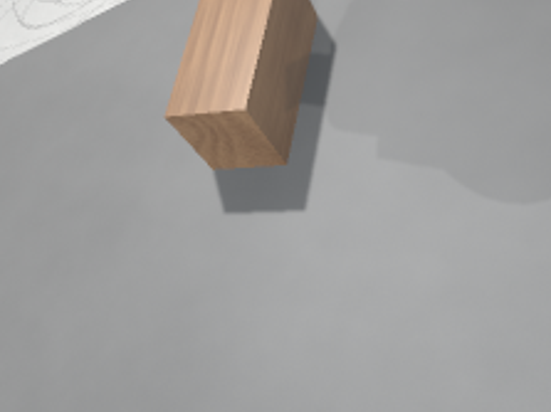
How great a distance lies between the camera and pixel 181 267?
12.53 inches

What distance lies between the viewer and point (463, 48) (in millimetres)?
313

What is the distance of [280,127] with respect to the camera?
318mm

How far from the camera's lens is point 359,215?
0.293 metres

